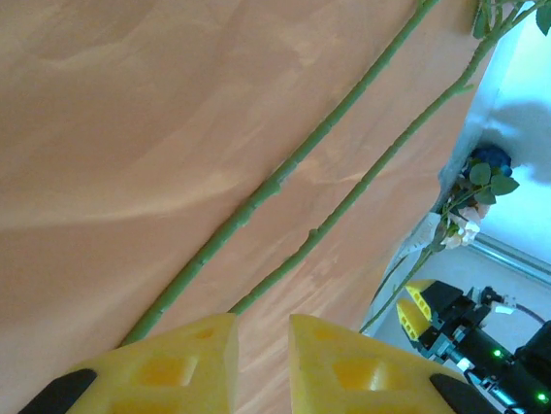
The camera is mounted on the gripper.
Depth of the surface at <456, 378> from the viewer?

6.4 cm

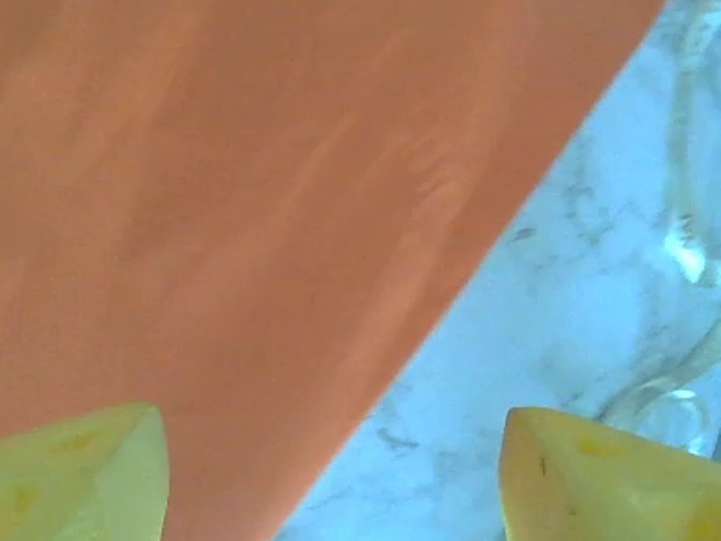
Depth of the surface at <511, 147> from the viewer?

25.7 cm

